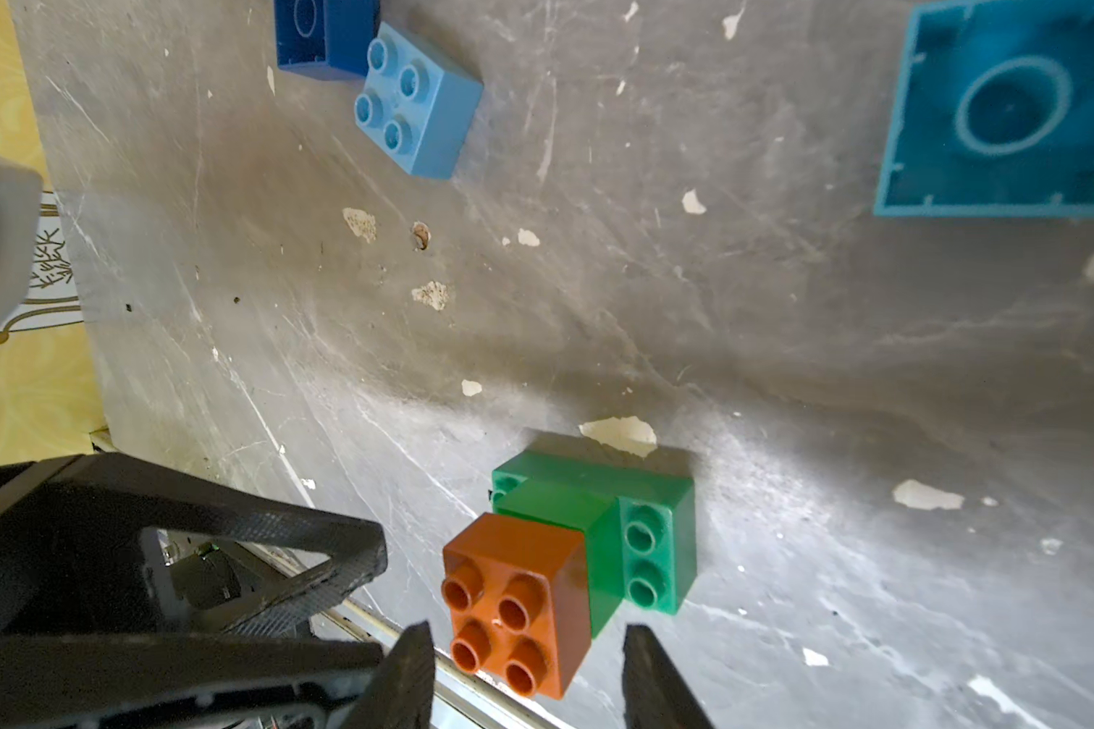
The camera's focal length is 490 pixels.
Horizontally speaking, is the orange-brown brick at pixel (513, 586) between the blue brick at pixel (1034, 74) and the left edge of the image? Yes.
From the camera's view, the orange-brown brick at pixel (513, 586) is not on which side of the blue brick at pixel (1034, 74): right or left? Right.
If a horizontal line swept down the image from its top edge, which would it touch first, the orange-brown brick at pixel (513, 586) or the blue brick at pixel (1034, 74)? The blue brick.
